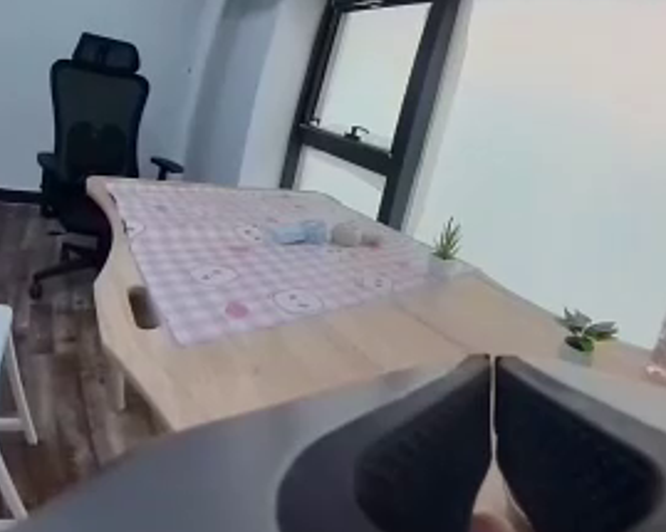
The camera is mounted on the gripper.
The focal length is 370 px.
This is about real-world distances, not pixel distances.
Query: What is the distance between the spot at (526, 389) and the spot at (496, 25), measured point to point? Tell me briefly.
Result: About 1506 mm apart.
Query: What is the distance between the spot at (434, 206) and the spot at (285, 310), measured point to point? Tell me briefly.
Result: About 1022 mm apart.
Query: What is the distance between the spot at (506, 102) and the spot at (637, 157), measured point to point? Tell me briefly.
Result: About 528 mm apart.
Query: what is distance of the spot at (637, 157) to the camera
Tell me briefly.
Result: Close to 799 mm.
Query: How far from the camera would you say the spot at (496, 25) is? Tell me briefly.
Result: The camera is 1136 mm from the spot at (496, 25).
Query: How much distance separates the camera from the spot at (181, 30)? Tell me briefly.
Result: 2474 mm, roughly.
Query: Estimate the distance between the camera and the spot at (526, 389). Tell me briefly.
Result: Close to 90 mm.
Query: So how far away from us is the spot at (285, 310) in this picture? Tell me briefly.
Result: That's 640 mm.
